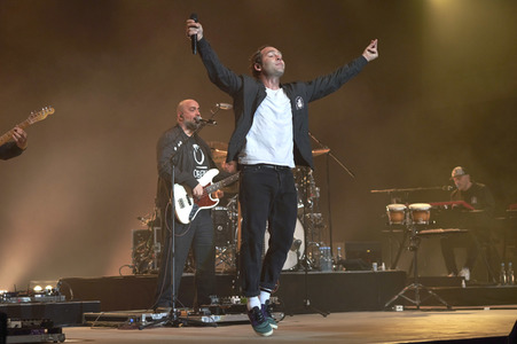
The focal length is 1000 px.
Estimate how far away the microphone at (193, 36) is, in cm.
635.0
